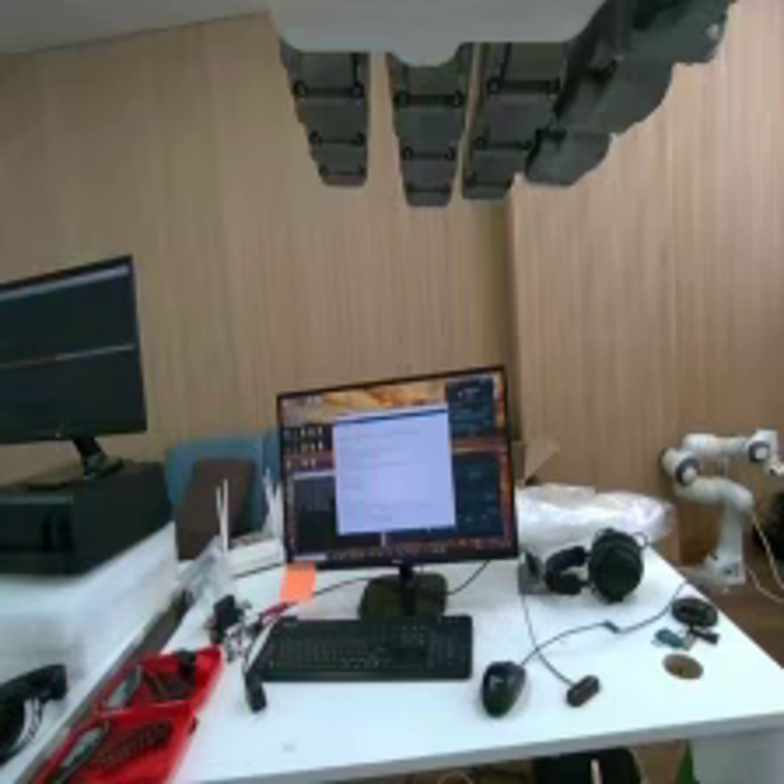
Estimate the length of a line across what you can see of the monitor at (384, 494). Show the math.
Real size: about 52.0 cm
Edges: (285, 502), (512, 485)
Size in the image = sqrt((512 - 285)^2 + (502 - 485)^2) = 228 px
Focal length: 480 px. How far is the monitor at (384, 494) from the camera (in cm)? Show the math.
Distance = focal length * real size / size in the image = 480 * 52.0 / 228 = 109.5 cm
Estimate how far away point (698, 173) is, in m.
2.526
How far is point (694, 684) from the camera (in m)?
0.777
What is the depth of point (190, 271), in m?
2.708
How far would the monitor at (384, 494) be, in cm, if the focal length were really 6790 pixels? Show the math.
Distance = focal length * real size / size in the image = 6790 * 52.0 / 228 = 1548.6 cm
